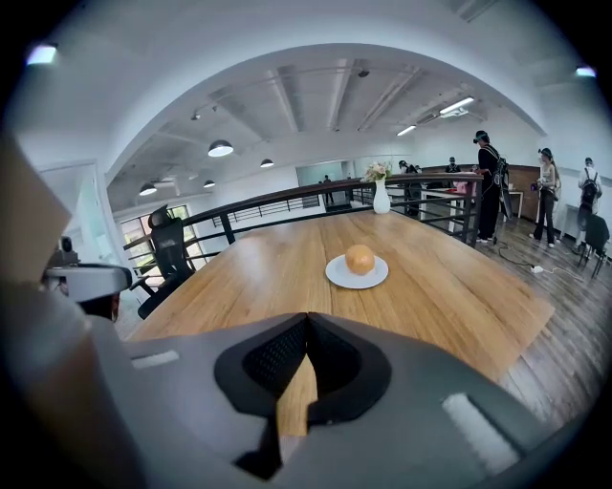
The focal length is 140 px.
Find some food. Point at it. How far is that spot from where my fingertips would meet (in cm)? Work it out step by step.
Where the fingertips would meet: at (299, 308), depth ≈ 10.7 cm
Food: at (360, 257), depth ≈ 30.9 cm
Ahead = object depth - fingertip depth = 30.9 - 10.7 = 20.2 cm
Right of the fingertips ≈ 12.3 cm
Down from the fingertips ≈ -1.6 cm
Total distance = √(ahead² + right² + down²) = √(20.2² + 12.3² + (-1.6)²) = 23.7 cm
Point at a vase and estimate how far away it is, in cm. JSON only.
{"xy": [381, 198], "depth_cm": 79.3}
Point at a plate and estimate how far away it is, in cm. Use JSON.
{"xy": [338, 274], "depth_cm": 34.2}
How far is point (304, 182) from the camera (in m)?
6.459
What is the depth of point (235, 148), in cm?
534.2
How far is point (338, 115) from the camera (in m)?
4.414
